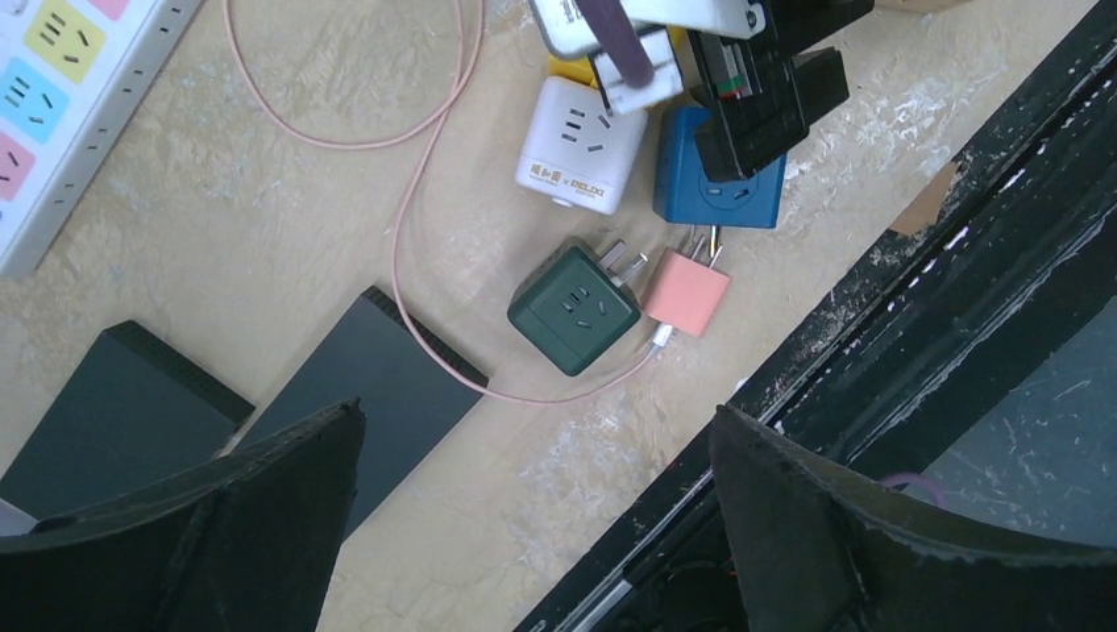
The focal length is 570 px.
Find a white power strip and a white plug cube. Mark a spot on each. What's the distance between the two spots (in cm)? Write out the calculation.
White power strip: at (87, 49), depth ~ 30.2 cm
White plug cube: at (584, 141), depth ~ 28.6 cm
Gap in the image plane ~ 27.3 cm
Depth gap = 30.2 - 28.6 = 1.6 cm
Distance = sqrt(gap in the image plane**2 + depth gap**2) = sqrt(27.3**2 + 1.6**2) = 27.3 cm
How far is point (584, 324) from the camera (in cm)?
31.8
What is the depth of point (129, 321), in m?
0.373
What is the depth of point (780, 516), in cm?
10.0
